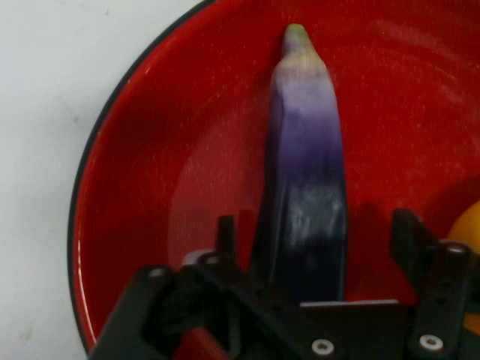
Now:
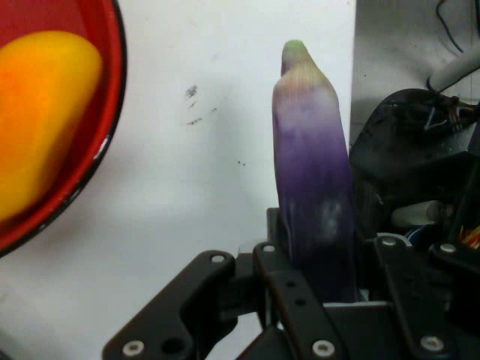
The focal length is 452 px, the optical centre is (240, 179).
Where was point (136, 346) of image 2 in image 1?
on the gripper
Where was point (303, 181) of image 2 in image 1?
moved
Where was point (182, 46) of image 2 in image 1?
out of view
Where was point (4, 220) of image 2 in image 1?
out of view
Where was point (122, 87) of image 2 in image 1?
out of view
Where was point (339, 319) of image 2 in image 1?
on the gripper
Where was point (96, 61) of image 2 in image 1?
out of view
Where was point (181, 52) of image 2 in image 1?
out of view
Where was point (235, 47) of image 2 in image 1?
out of view
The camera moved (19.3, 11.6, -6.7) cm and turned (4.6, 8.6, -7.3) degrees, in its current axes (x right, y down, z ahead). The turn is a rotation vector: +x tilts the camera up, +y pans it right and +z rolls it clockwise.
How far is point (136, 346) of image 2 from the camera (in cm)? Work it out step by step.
In image 1: it moves with the camera, so can't triangulate
Depth by eye ≈ 10.4 cm
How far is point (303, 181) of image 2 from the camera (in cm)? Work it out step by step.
In image 1: it moved, so can't triangulate
Depth by eye ≈ 16.2 cm
